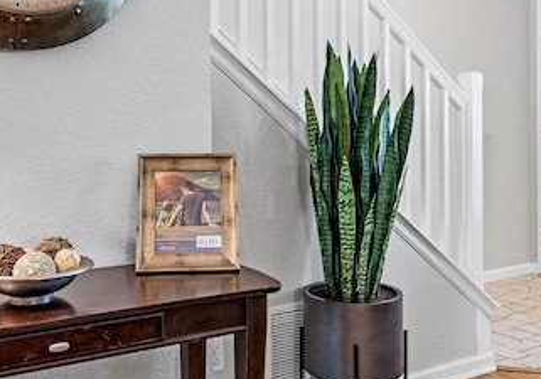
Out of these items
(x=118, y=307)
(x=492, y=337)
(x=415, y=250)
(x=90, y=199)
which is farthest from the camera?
(x=492, y=337)

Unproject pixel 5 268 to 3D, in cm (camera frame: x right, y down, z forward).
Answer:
(-58, 17, 139)

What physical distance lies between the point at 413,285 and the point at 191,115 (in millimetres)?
1326

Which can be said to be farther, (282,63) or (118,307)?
(282,63)

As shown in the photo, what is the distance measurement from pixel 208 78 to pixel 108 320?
0.89 m

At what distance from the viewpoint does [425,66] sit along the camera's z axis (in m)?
2.86

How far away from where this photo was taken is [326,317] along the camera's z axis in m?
2.23

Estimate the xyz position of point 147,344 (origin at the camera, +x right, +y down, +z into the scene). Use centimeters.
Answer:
(-28, 35, 147)

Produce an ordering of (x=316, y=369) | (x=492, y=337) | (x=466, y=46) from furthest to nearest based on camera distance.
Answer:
(x=466, y=46) → (x=492, y=337) → (x=316, y=369)

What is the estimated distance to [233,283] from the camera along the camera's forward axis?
5.37ft

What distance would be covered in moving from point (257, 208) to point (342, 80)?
0.54m

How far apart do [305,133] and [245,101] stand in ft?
0.90

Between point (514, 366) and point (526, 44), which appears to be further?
point (526, 44)

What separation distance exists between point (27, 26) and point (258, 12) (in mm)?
2025

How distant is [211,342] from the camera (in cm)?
203

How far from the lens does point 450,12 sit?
446 centimetres

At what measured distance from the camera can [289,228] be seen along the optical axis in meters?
2.43

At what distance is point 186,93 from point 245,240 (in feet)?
2.02

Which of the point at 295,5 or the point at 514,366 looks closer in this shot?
the point at 295,5

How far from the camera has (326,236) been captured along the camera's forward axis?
2279mm

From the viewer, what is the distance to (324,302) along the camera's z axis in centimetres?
224

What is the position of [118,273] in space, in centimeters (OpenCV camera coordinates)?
(-41, 23, 173)

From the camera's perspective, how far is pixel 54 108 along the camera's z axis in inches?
67.5
